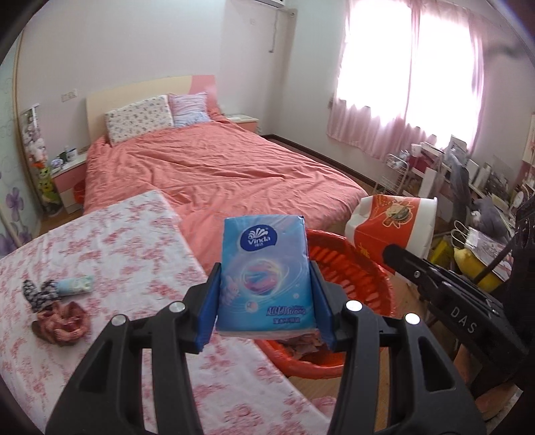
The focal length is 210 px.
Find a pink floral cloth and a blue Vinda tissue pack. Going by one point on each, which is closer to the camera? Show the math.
Pink floral cloth: at (110, 251), depth: about 29.1 cm
Blue Vinda tissue pack: at (265, 274), depth: about 10.6 cm
Depths: 10.6 < 29.1
Closer to the camera: blue Vinda tissue pack
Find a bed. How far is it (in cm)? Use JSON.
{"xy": [214, 170], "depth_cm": 111.9}
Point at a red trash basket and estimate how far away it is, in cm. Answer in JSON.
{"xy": [354, 277], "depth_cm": 39.2}
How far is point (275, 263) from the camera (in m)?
0.109
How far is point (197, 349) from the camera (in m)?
0.064
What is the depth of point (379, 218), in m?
0.168
